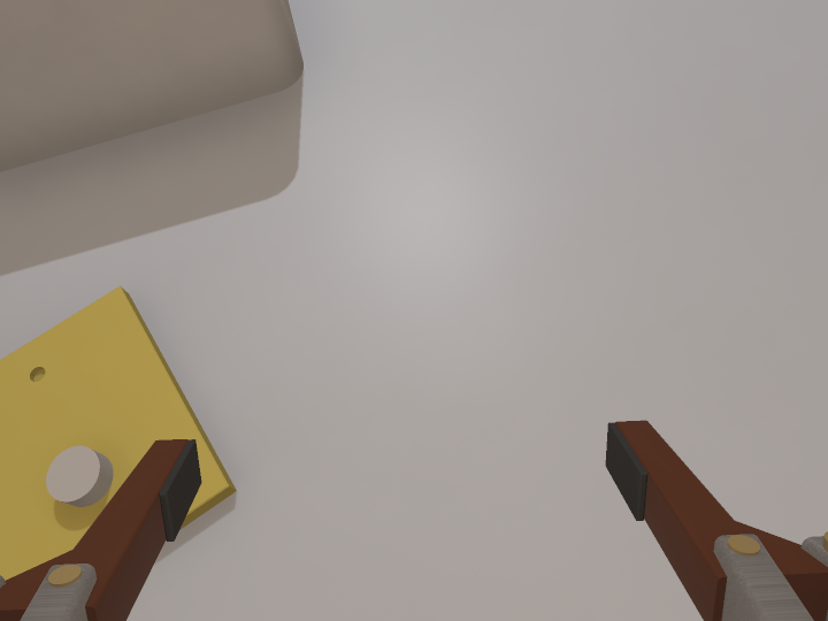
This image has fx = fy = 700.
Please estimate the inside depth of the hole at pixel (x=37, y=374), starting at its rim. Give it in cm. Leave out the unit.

0.3

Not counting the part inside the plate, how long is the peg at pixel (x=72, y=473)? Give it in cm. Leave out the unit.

1.0

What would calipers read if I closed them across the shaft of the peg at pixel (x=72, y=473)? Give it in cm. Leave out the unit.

2.2

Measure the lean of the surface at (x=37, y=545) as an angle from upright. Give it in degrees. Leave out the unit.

90

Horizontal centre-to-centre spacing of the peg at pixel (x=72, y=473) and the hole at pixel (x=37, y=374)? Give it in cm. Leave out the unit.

5.8

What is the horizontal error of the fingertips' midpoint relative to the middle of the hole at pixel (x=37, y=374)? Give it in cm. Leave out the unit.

19.2

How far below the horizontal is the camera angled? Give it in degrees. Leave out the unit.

63

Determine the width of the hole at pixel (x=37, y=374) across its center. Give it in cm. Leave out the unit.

0.7

